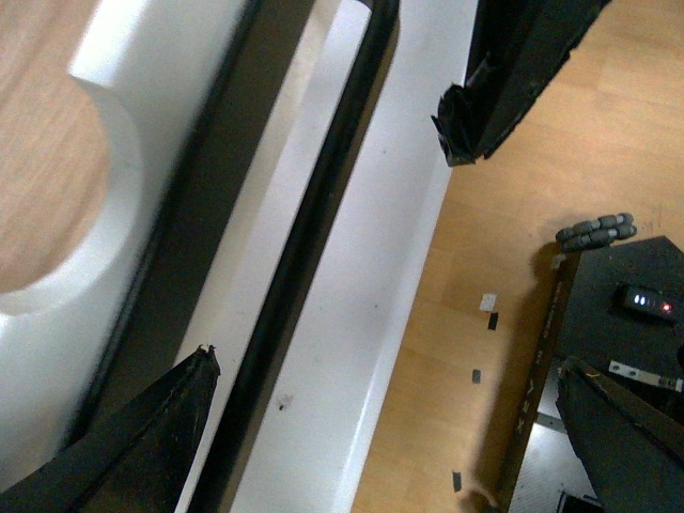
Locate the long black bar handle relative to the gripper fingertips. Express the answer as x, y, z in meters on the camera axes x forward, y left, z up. (0.009, 0.010, 0.053)
